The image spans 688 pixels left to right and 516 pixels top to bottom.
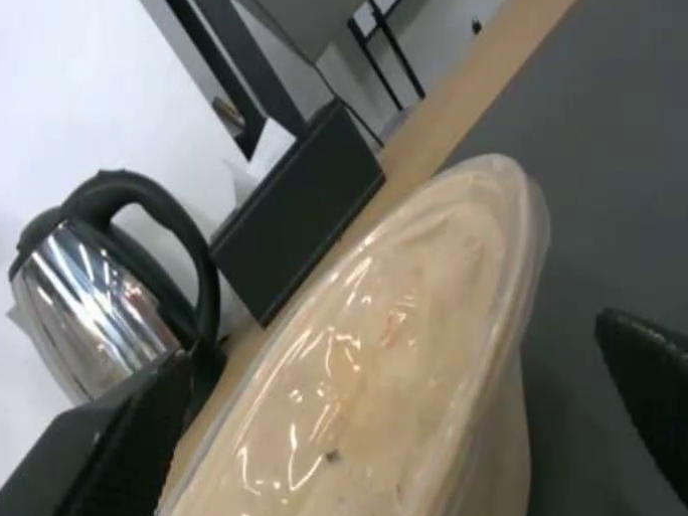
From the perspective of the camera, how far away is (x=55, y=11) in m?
0.635

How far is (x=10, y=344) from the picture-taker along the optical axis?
0.682 m

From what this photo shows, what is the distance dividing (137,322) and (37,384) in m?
0.228

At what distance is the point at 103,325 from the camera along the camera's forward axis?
0.595 m

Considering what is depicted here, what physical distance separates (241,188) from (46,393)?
0.363 m

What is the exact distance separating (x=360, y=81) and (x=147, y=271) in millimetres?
2241

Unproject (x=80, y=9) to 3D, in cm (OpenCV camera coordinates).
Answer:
(-33.6, -23.7, 64.1)

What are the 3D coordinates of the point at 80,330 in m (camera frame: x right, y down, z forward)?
(-0.321, 0.067, 0.597)

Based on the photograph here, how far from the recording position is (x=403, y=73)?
2.723 meters

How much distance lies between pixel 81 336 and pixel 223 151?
0.851 feet

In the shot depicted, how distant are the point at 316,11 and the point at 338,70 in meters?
0.802

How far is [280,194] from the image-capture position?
58.8 cm

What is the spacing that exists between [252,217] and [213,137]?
158 millimetres

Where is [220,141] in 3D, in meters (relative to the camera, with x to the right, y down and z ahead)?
(-0.172, -0.122, 0.698)

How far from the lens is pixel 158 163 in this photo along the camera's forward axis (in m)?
0.686

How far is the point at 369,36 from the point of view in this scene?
8.741 ft

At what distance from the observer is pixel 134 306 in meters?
0.603

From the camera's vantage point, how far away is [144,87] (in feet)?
2.194
